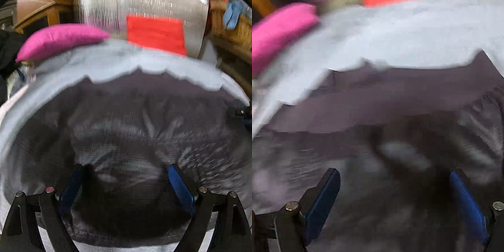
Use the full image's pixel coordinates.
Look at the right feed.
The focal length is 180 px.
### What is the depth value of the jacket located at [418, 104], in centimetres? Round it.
20

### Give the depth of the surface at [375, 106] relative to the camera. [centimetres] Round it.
22

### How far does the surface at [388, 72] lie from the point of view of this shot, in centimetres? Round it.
25

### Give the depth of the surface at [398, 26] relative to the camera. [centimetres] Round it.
40

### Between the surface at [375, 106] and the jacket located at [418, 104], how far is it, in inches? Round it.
2

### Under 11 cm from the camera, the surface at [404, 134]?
no

